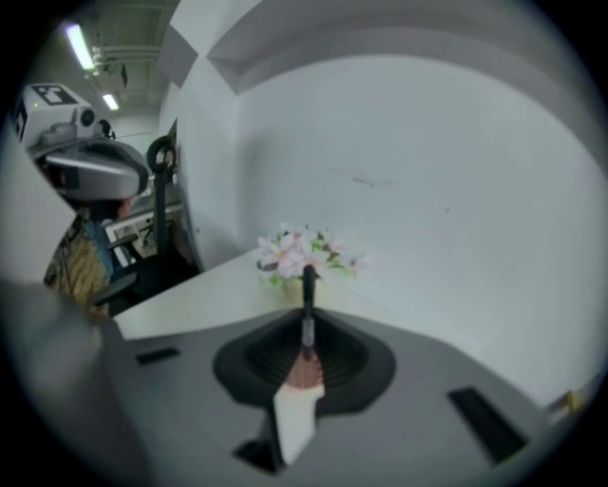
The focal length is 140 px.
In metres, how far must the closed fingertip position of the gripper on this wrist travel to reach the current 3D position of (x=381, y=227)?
0.260

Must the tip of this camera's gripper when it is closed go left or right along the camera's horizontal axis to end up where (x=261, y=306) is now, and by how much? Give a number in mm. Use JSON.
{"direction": "left", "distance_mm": 100}

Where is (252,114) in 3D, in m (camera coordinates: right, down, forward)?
(-0.193, -0.447, 0.396)

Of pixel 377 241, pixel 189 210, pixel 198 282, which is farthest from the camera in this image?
pixel 189 210

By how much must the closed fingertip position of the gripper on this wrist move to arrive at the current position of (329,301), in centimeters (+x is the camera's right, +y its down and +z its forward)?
(6.7, 10.7, 24.9)

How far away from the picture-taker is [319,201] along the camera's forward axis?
14.18 inches

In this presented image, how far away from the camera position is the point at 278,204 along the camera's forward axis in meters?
0.455

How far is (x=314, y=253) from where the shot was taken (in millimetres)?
242

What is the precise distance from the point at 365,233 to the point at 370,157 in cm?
16.5

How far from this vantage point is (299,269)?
0.778ft

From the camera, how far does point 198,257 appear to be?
65.1 centimetres

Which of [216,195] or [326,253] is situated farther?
[216,195]

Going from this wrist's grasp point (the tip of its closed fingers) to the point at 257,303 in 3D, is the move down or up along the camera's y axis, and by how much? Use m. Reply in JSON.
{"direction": "down", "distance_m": 0.103}

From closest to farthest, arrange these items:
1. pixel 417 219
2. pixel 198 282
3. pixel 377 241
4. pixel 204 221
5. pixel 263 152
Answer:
pixel 417 219, pixel 377 241, pixel 198 282, pixel 263 152, pixel 204 221

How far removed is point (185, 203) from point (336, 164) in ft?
2.010

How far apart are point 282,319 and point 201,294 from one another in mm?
345

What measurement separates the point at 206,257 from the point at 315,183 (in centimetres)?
62.4

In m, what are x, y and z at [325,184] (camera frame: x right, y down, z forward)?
(0.047, -0.137, 0.336)

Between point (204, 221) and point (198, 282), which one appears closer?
point (198, 282)

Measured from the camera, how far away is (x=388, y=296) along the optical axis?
1.050 feet

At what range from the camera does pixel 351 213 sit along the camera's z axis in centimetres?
31.9

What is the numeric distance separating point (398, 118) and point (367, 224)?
0.229 metres

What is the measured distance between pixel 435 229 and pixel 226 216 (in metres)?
0.759

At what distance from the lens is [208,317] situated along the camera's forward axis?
263 millimetres

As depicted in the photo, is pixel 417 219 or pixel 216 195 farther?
pixel 216 195

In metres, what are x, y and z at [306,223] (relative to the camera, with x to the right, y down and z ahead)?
(0.000, -0.049, 0.408)

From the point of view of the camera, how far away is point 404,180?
0.231 meters
